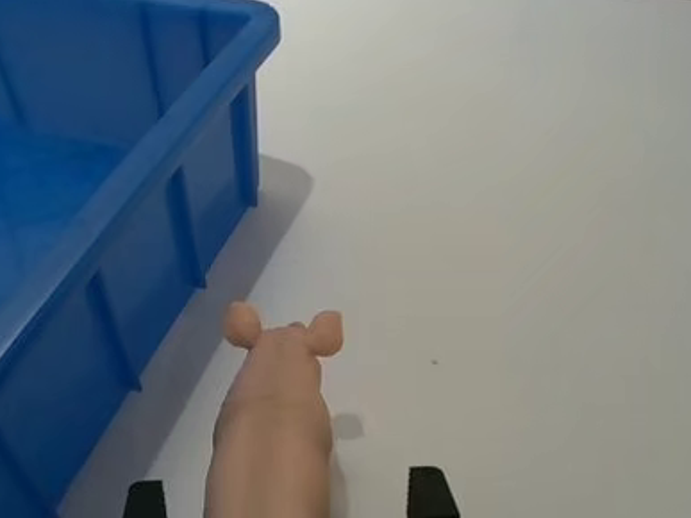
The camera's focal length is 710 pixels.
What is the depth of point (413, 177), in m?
0.291
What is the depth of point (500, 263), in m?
0.258
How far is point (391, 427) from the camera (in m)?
0.214
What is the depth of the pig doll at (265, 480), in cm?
16.0
